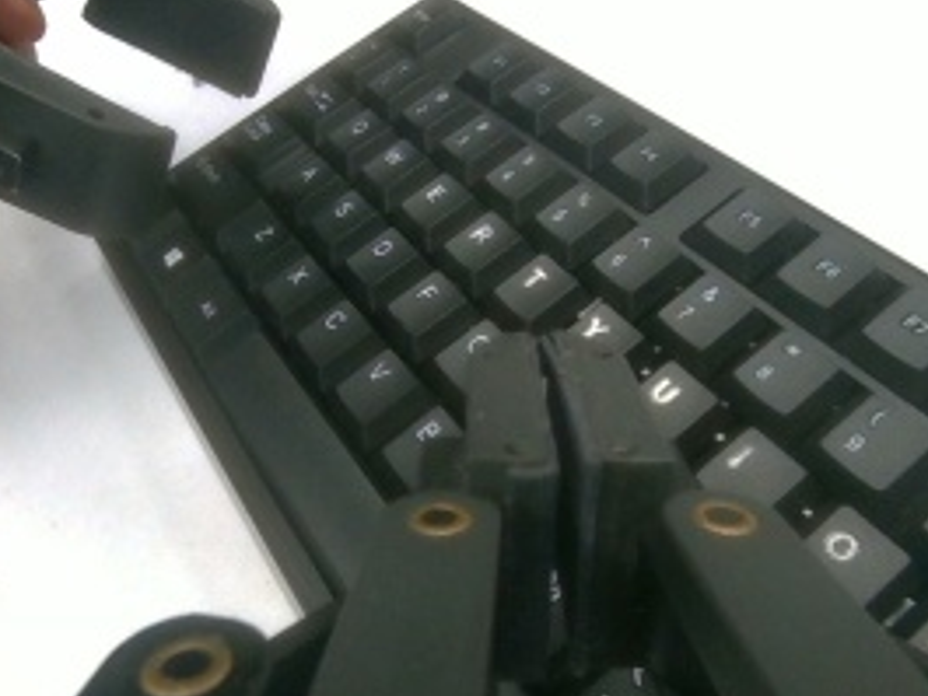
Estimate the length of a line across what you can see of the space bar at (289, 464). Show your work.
Actual size ≈ 1.7 cm
Edges: (264, 481), (335, 436)
Size in pixels = √((335 − 264)² + (481 − 436)²) = 84 px
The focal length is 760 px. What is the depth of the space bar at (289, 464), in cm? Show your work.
Depth = focal length × actual size / size in pixels = 760 × 1.7 / 84 = 15.4 cm
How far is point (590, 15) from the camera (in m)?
0.241
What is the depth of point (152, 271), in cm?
19.3
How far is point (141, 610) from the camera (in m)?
0.159
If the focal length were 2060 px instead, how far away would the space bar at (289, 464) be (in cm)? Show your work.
Depth = focal length × actual size / size in pixels = 2060 × 1.7 / 84 = 41.7 cm
